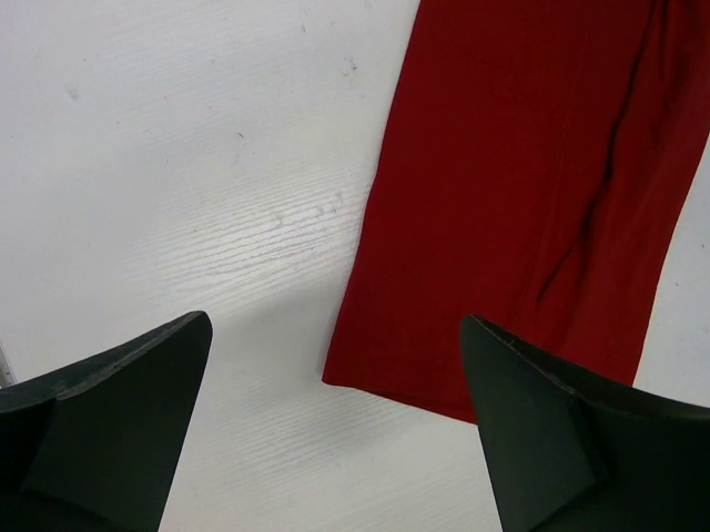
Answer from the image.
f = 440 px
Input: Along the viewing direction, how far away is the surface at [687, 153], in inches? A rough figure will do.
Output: I'd say 13 inches.
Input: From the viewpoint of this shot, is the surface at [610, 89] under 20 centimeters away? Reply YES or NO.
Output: NO
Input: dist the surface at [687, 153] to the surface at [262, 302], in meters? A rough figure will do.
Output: It comes to 0.35 meters.
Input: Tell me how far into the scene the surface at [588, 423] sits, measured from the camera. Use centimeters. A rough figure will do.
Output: It's about 7 centimeters away.
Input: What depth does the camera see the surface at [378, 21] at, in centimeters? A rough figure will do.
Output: Around 32 centimeters.
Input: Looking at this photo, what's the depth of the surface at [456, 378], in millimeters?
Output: The camera is 320 millimeters from the surface at [456, 378].
